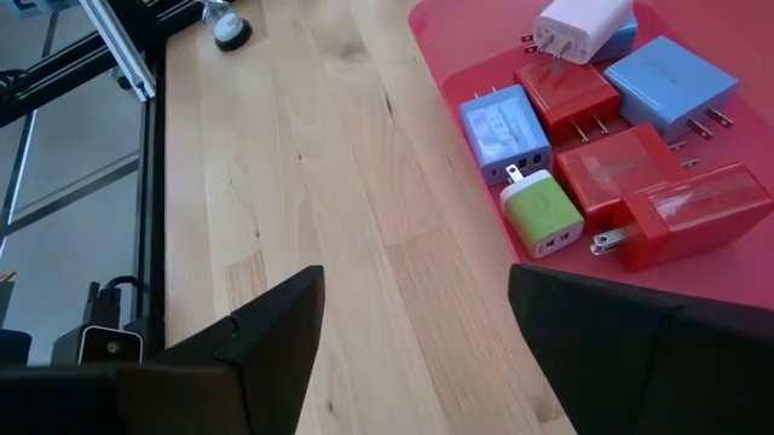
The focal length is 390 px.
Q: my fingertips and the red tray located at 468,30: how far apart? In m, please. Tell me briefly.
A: I estimate 0.260 meters.
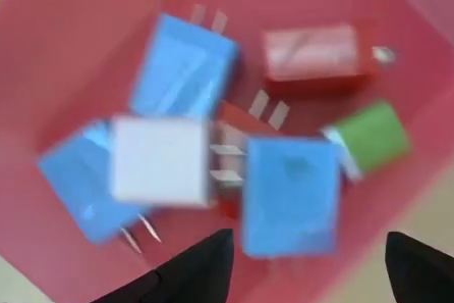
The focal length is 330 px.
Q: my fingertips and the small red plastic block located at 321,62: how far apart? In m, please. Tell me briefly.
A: I estimate 0.096 meters.
